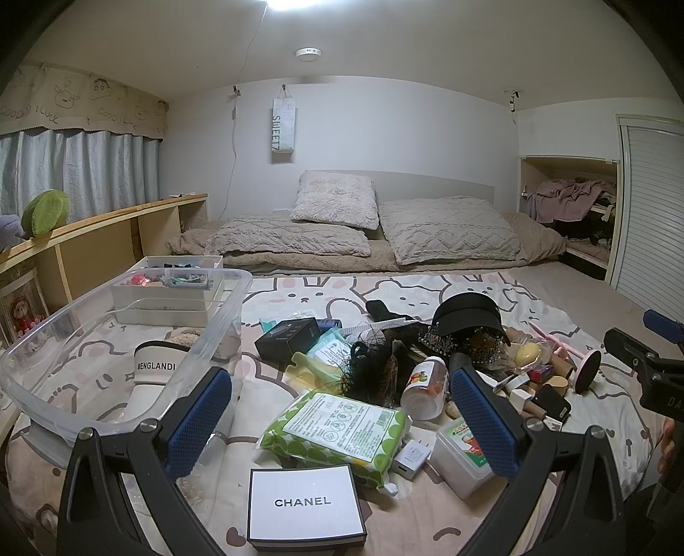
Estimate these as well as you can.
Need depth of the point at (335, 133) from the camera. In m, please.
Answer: 1.209 m
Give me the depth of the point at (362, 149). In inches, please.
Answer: 49.4 in
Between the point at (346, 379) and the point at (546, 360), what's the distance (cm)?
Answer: 39.9 cm
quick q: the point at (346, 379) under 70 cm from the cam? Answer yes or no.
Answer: Yes
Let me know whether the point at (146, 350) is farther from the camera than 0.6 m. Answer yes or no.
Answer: No
